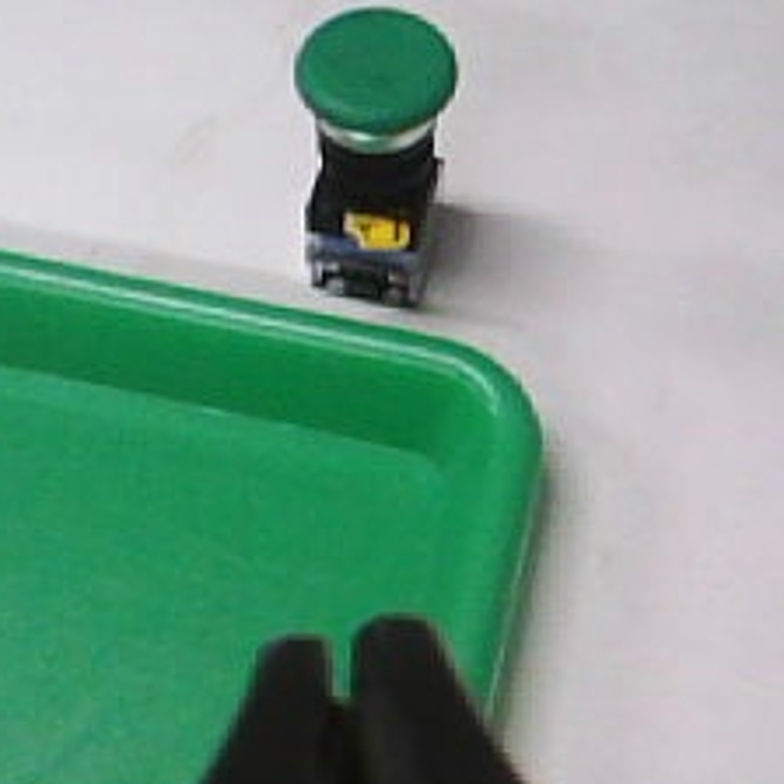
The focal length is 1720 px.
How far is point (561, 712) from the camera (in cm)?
39.1
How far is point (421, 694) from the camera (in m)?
0.101
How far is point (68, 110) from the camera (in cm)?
49.6
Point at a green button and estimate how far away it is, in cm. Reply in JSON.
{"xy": [379, 71], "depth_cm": 40.0}
